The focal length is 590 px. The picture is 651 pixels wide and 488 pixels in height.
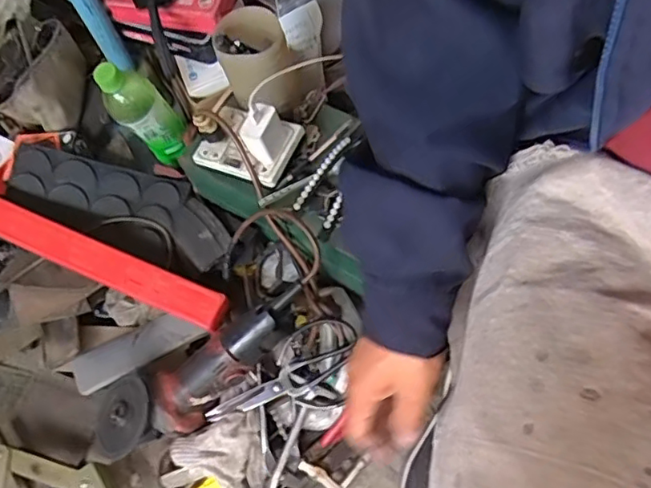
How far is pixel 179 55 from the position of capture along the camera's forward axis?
77.0cm

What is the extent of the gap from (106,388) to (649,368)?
24.54 inches

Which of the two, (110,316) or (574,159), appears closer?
(574,159)

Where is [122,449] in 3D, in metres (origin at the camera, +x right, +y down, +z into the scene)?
(-0.224, 0.225, 0.645)

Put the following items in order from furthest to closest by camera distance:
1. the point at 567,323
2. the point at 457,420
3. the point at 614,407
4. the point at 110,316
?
the point at 110,316
the point at 457,420
the point at 567,323
the point at 614,407

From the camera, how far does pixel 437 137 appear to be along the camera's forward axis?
38.2 cm

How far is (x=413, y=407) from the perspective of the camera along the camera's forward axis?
17.03 inches

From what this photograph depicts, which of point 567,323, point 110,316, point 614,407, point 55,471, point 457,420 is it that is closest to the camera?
point 614,407

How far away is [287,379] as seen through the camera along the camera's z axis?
665mm

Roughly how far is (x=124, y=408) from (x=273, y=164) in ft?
1.06

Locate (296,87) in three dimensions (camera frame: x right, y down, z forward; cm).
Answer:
(-3.4, -18.3, 68.6)

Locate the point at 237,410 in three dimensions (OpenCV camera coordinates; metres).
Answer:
(-0.099, 0.188, 0.663)

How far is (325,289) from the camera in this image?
2.365 ft

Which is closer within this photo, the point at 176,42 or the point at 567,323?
the point at 567,323

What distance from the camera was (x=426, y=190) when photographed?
1.341 ft

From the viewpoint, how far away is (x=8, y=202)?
744mm

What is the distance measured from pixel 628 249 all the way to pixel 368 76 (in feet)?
0.66

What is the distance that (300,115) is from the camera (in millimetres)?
698

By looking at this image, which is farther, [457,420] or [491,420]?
[457,420]

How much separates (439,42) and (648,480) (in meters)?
0.25

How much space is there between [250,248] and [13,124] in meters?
0.42

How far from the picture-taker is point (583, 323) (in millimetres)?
319

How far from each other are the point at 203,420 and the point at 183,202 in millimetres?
284
